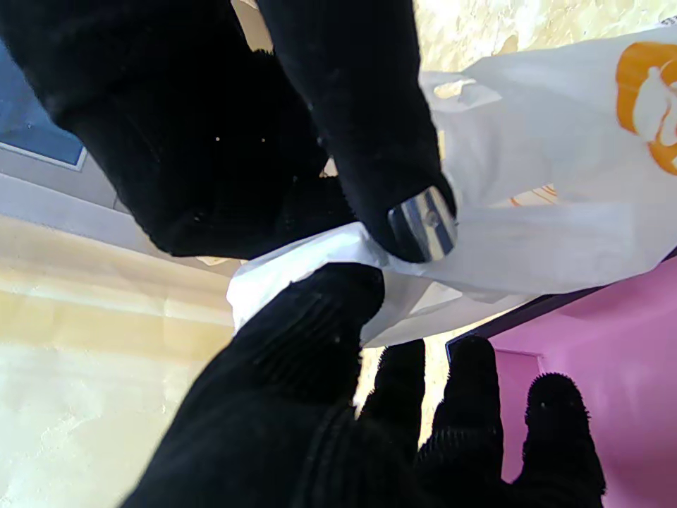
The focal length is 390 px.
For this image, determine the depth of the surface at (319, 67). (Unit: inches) About 2.6 inches.
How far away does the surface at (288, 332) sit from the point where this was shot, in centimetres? About 6.7 centimetres.
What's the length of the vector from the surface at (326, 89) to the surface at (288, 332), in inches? About 1.7 inches.
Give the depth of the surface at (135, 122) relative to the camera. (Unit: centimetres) About 9.1 centimetres.
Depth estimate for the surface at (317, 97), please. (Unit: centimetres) About 7.0 centimetres.
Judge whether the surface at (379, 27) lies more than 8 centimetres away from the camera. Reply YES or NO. NO.
